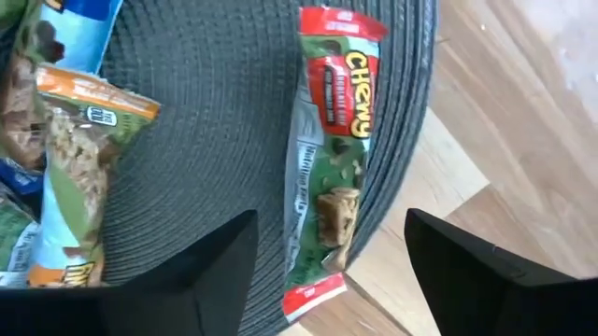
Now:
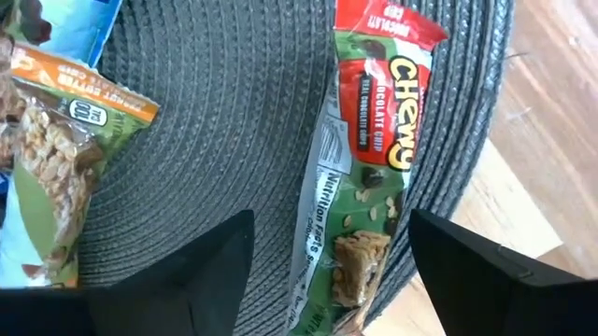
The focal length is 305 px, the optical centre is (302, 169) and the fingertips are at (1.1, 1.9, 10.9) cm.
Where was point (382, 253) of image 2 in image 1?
[353, 203]
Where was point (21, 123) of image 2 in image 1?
[48, 130]
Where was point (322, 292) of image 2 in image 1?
[311, 240]
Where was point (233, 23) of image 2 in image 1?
[214, 29]
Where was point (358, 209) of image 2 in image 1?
[332, 171]
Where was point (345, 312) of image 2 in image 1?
[329, 251]
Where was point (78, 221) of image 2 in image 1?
[102, 208]
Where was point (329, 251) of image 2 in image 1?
[313, 207]
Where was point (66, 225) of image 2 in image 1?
[95, 211]
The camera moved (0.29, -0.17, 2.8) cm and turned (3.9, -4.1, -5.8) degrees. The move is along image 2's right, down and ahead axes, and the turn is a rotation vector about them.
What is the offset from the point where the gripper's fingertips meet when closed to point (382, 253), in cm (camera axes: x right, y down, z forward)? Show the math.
Match in image 1: (353, 203)
Lens distortion: small
Without the rotation = (353, 203) rotated by (-3.9, 4.1, 5.8) degrees = (372, 231)
Parallax in y = 231 - 253 = -22 px
Pixels from centre = 231 - 169 = 62 px
Depth = (focal length × move down - pixels from centre × move ahead) / parallax = (305 × (-0.17) - 62 × 2.8) / (-22) = (-51.85 - 173.6) / (-22) = -225.45 / (-22) = 10.2 cm
Right of the camera = (x - centre x) × depth / focal length = (382 - 302) × 10.2 / 305 = 2.7 cm
Down from the camera = (y - centre y) × depth / focal length = (253 - 169) × 10.2 / 305 = 2.8 cm
Offset = (right, down, depth) - fingertips = (2.7, 2.8, 10.2) - (1.1, 1.9, 10.9) = (1.6, 0.9, -0.7) cm
Would the fingertips close on that exact spot? yes
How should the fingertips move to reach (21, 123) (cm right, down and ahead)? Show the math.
Match in image 1: (48, 130)
Lens distortion: small
Without the rotation = (48, 130) rotated by (-3.9, 4.1, 5.8) degrees = (89, 130)
Parallax in x = 89 - 21 = 68 px
Pixels from centre = 89 - 302 = -213 px
Depth = (focal length × move right - pixels from centre × move ahead) / parallax = (305 × 0.29 - (-213) × 2.8) / 68 = (88.45 - (-596.4)) / 68 = 684.85 / 68 = 10.1 cm
Right of the camera ≈ -9.5 cm
Down from the camera ≈ -1.6 cm
Offset = (right, down, depth) - fingertips = (-9.5, -1.6, 10.1) - (1.1, 1.9, 10.9) = (-10.6, -3.5, -0.8) cm
Would the fingertips close on that exact spot? no
